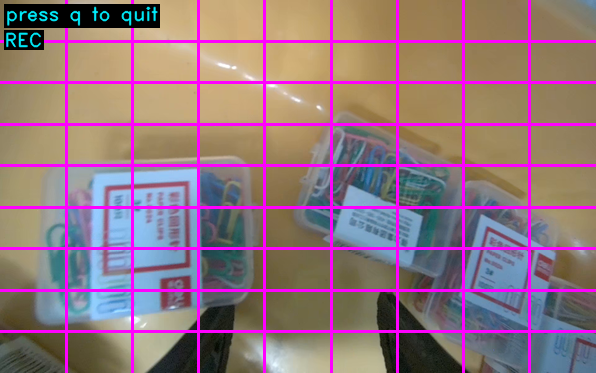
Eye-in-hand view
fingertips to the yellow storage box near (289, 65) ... 4.0 in.
